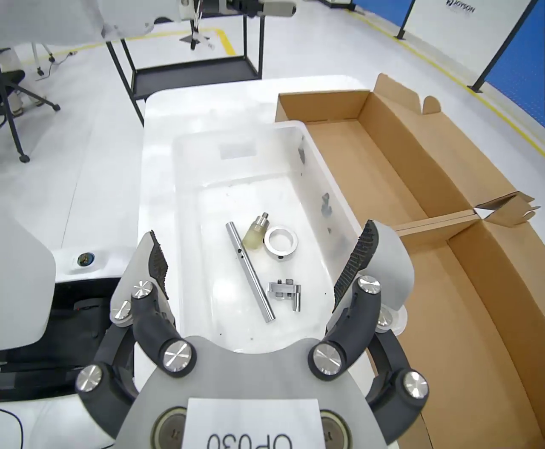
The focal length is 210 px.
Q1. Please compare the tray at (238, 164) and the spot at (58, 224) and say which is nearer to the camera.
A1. The tray at (238, 164)

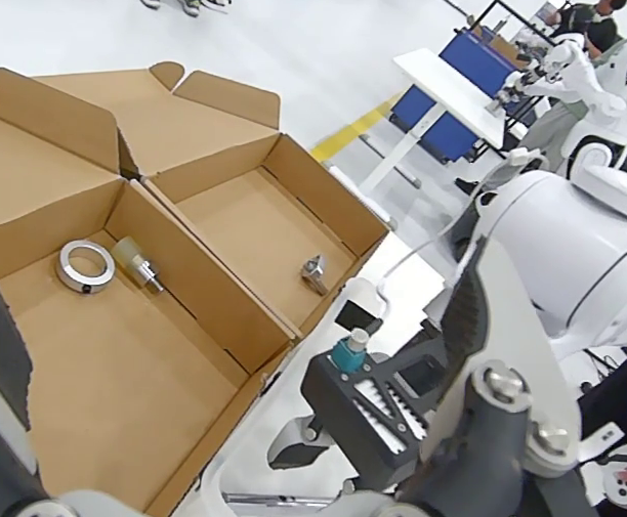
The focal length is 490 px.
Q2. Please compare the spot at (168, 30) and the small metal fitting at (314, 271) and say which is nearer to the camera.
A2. The small metal fitting at (314, 271)

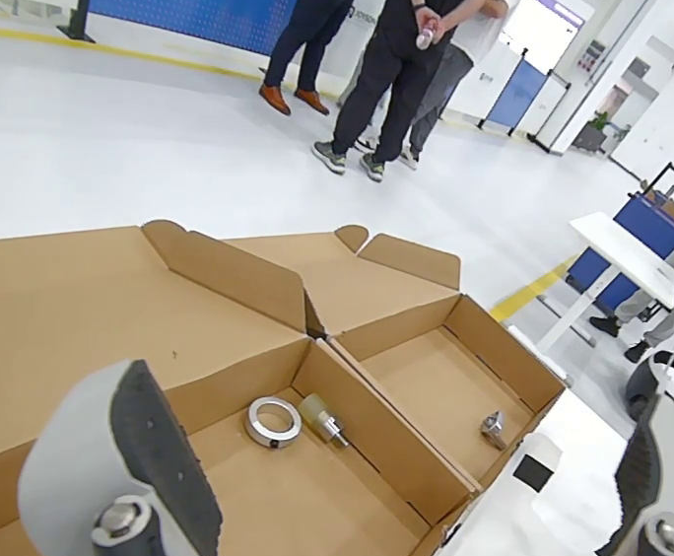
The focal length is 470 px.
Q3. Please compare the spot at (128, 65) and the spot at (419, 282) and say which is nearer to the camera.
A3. The spot at (419, 282)

